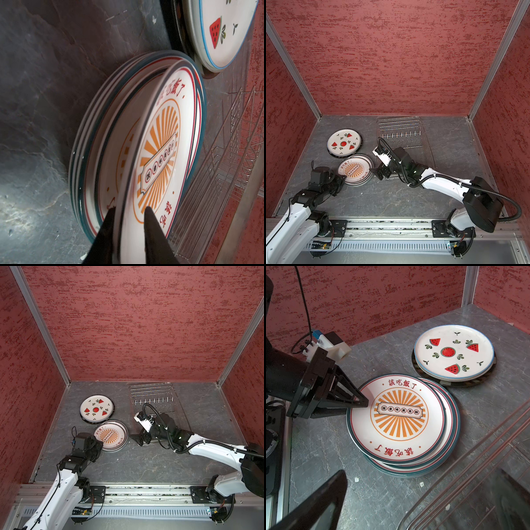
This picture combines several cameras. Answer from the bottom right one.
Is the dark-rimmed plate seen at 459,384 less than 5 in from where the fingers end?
No

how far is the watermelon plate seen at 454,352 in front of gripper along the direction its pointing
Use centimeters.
Still 34.7 cm.

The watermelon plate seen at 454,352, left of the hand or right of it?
Should be right.

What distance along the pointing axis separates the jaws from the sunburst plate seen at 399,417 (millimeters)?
The sunburst plate seen at 399,417: 180 mm.

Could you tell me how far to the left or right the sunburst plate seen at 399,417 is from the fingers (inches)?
I'd say 1.2 in left.

